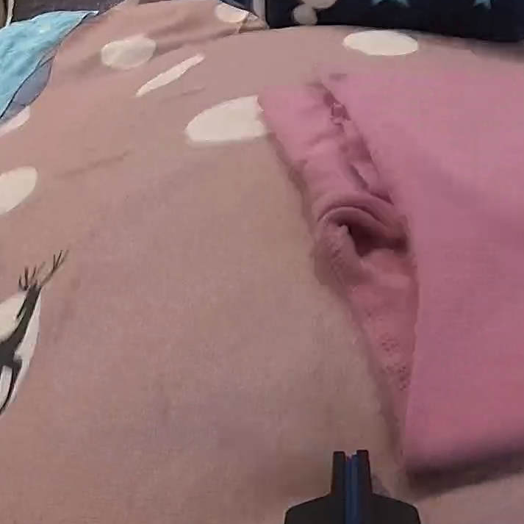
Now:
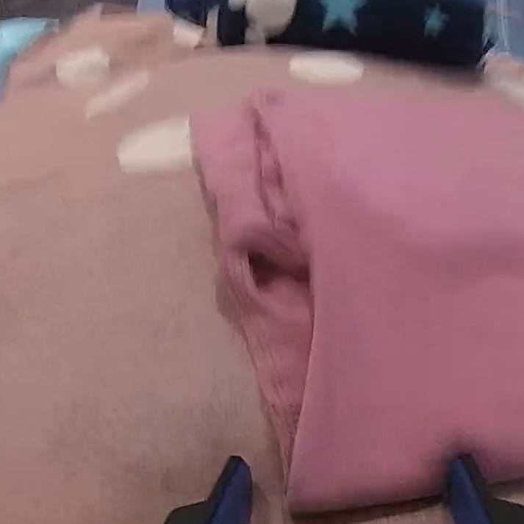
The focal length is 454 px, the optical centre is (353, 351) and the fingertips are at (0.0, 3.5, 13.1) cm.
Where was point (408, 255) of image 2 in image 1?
[495, 225]
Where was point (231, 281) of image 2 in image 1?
[330, 251]
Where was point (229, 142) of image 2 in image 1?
[303, 118]
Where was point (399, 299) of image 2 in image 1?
[495, 266]
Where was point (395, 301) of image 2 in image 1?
[491, 268]
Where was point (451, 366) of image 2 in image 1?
out of view
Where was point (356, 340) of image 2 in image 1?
[461, 305]
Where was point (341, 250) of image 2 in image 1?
[435, 220]
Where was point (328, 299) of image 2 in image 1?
[428, 265]
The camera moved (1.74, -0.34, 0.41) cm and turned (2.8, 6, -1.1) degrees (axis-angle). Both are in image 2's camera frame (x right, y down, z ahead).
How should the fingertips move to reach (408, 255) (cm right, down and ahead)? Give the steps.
Match in image 1: (495, 225)
Lens distortion: too large to triangulate
Depth by eye ~ 17.2 cm
Right of the camera = (x - centre x) * depth / focal length = (408 - 353) * 17.2 / 454 = 2.1 cm
Down from the camera = (y - centre y) * depth / focal length = (255 - 351) * 17.2 / 454 = -3.6 cm
Offset = (right, down, depth) - fingertips = (2.1, -3.6, 17.2) - (0.0, 3.5, 13.1) = (2.1, -7.1, 4.1) cm
Between the fingers? no
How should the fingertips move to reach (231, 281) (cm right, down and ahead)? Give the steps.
Match in image 1: (330, 251)
Lens distortion: small
Without the rotation = (330, 251) rotated by (-2.8, -6, 1.1) degrees = (284, 272)
Parallax in x = 284 - 231 = 53 px
Pixels from centre = 284 - 353 = -69 px
Depth = (focal length * move right - pixels from centre * move ahead) / parallax = (454 * 1.74 - (-69) * 0.41) / 53 = (789.96 - (-28.29)) / 53 = 818.25 / 53 = 15.4 cm
Right of the camera ~ -4.3 cm
Down from the camera ~ -2.5 cm
Offset = (right, down, depth) - fingertips = (-4.3, -2.5, 15.4) - (0.0, 3.5, 13.1) = (-4.3, -6.0, 2.3) cm
Between the fingers? no
